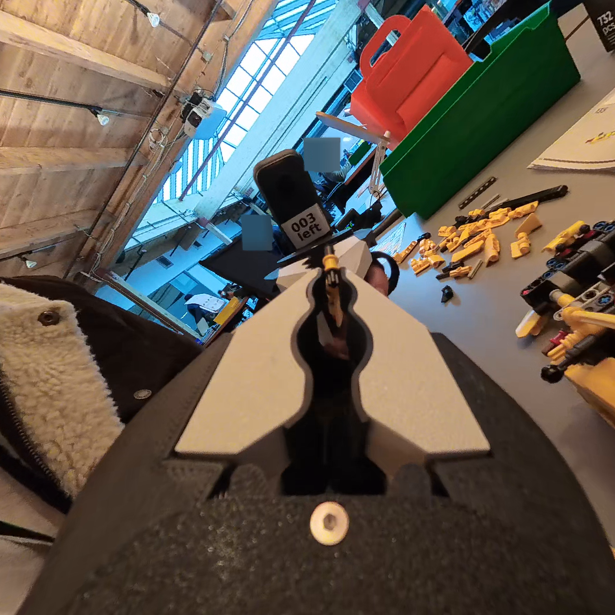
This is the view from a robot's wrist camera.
Work out how far the spot at [322, 602] is from the camera's viewpoint. Write numbers in words.
Four centimetres

Work out how far the spot at [100, 38] is from the camera's viewpoint. Write numbers in words.
Three hundred forty-one centimetres

Work out how far the spot at [129, 446] is from the camera's viewpoint. Write numbers in words.
Seven centimetres

Work out how far the spot at [25, 367] is from the camera's viewpoint. Write numbers in words.
Twenty-six centimetres

